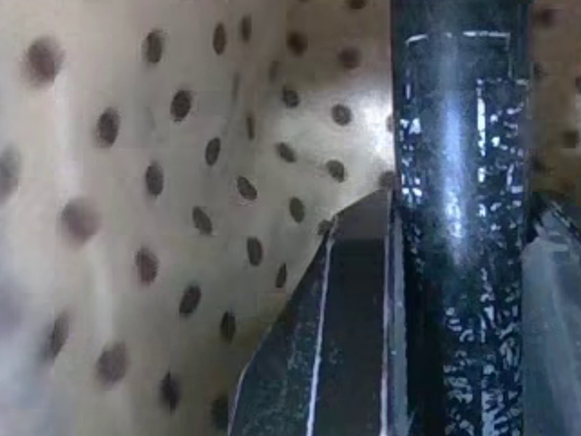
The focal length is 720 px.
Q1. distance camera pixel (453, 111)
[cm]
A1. About 8.1 cm.

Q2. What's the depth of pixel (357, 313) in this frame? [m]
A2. About 0.071 m.

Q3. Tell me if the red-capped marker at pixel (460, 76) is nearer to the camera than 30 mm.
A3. No.

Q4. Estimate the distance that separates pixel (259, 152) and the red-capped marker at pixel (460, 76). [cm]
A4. About 4.5 cm.

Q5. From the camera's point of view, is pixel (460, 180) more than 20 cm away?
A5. No.

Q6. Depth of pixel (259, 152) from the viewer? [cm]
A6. About 11.7 cm.

